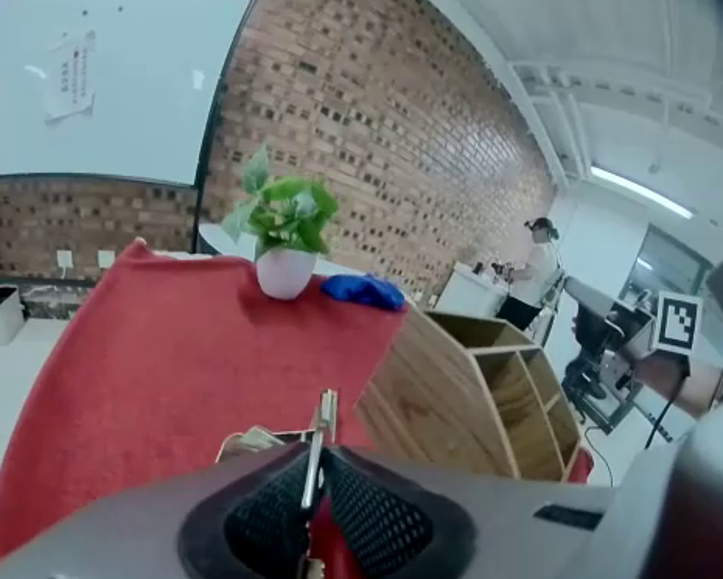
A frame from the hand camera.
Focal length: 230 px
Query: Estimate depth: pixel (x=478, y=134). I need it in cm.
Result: 211.7
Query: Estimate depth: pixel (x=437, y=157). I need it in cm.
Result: 198.8
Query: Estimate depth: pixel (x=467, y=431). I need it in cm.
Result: 14.2
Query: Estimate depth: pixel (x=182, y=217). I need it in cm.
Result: 116.7
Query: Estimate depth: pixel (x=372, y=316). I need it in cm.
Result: 50.6
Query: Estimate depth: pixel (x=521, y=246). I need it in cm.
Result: 374.8
